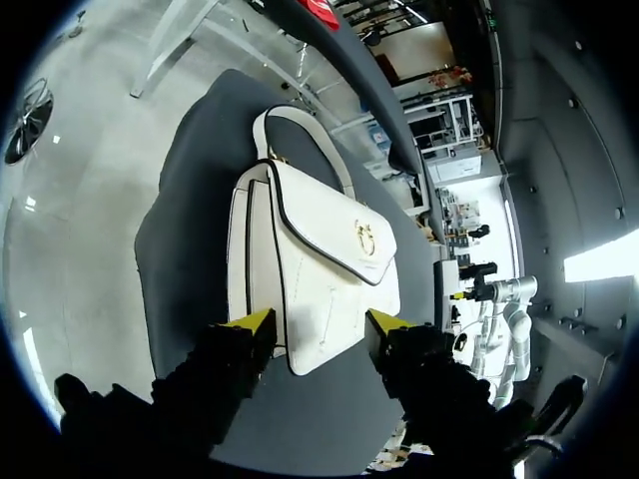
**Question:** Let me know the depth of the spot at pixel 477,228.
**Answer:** Roughly 172.7in.

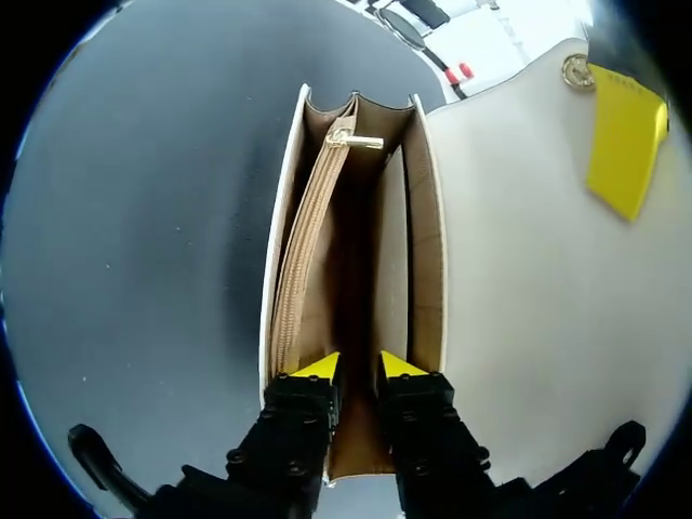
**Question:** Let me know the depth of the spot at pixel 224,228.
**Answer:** Roughly 6.0in.

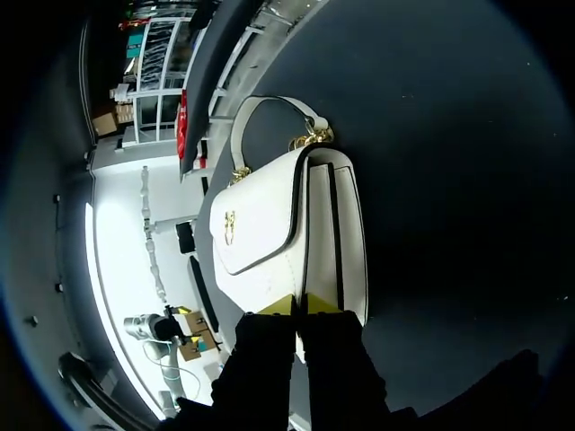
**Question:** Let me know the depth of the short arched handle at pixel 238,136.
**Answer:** Roughly 10.0in.

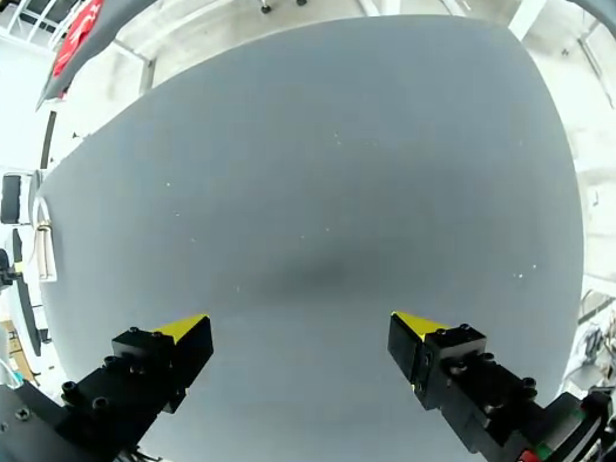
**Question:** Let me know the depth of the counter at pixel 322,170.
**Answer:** Roughly 8.5in.

